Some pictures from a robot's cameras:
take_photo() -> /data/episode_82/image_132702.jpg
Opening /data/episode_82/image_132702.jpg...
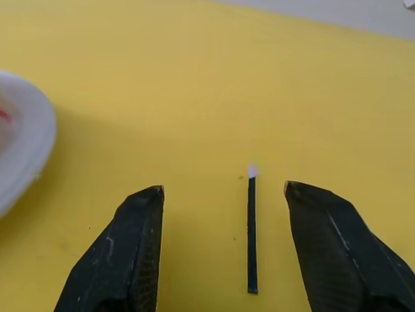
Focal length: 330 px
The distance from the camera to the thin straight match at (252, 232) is 11.0 centimetres.
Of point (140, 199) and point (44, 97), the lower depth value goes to point (140, 199).
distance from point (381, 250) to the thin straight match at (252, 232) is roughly 4.9 centimetres
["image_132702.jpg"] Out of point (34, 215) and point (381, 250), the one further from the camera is point (34, 215).
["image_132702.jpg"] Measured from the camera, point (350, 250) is 6.5 centimetres away.
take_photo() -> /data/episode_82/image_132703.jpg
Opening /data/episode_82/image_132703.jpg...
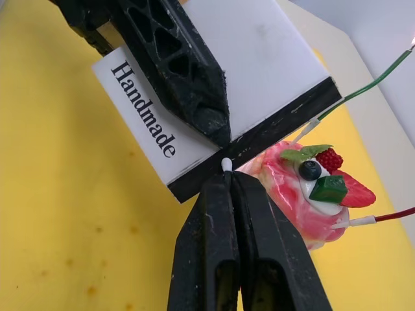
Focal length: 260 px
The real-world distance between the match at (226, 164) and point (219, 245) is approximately 5.0 centimetres.
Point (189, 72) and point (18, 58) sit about 17.6 centimetres from each other.
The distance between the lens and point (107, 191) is 18.1 centimetres.
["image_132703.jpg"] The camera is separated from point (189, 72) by 10.1 centimetres.
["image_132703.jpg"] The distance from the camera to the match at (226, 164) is 10.8 centimetres.
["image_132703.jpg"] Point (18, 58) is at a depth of 19.6 centimetres.
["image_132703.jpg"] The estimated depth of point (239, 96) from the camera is 10.7 centimetres.
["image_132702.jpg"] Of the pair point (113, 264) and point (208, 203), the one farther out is point (208, 203).
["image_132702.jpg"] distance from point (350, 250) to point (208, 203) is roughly 5.9 centimetres
